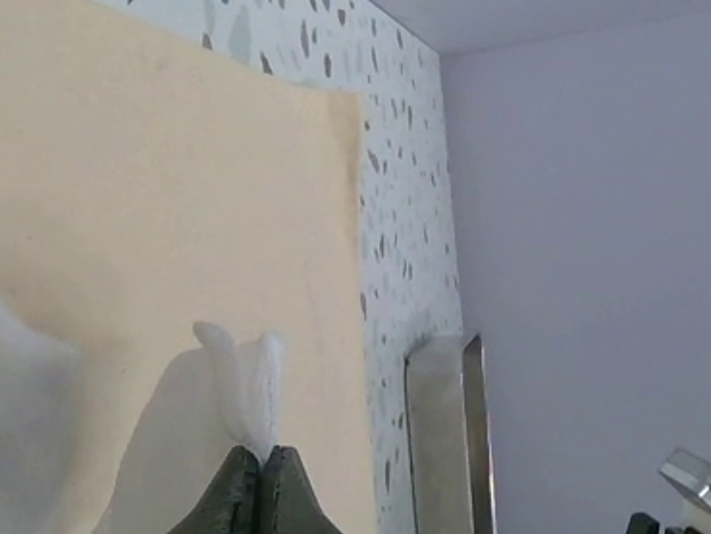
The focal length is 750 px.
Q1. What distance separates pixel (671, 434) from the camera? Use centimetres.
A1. roughly 90.6 cm

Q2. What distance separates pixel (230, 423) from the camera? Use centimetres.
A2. roughly 14.0 cm

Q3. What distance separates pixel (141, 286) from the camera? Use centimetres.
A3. roughly 22.7 cm

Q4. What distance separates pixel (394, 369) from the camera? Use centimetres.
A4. roughly 56.2 cm

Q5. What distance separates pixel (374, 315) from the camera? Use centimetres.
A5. roughly 51.5 cm

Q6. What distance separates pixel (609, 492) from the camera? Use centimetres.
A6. roughly 93.1 cm

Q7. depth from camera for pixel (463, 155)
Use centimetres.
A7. roughly 92.7 cm

